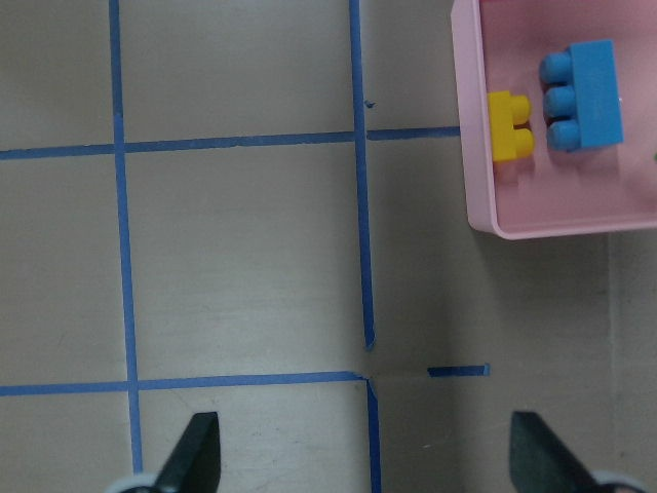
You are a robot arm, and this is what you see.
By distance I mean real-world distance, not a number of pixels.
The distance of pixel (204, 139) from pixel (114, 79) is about 10.9 cm.
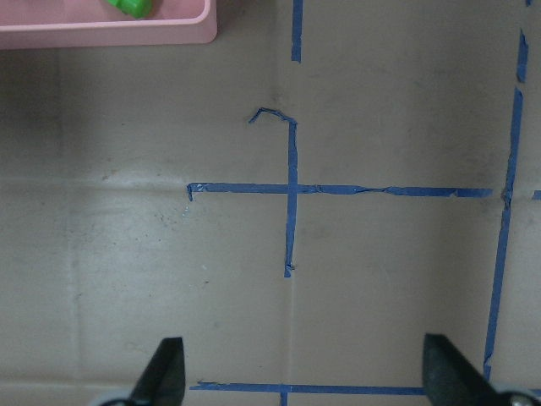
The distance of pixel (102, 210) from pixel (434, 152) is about 37.1 cm.
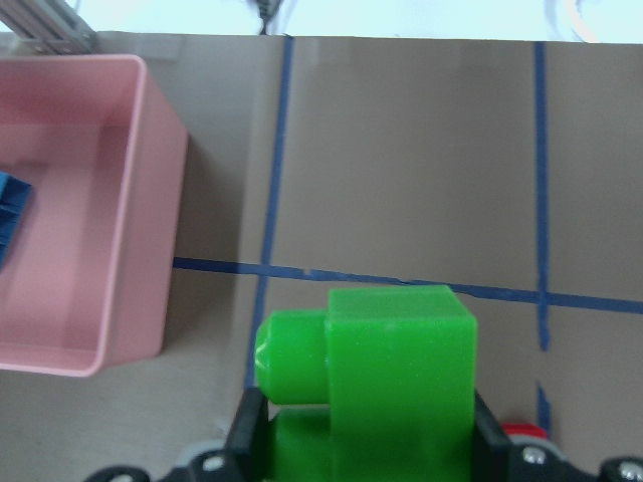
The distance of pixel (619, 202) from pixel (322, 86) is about 28.1 cm.
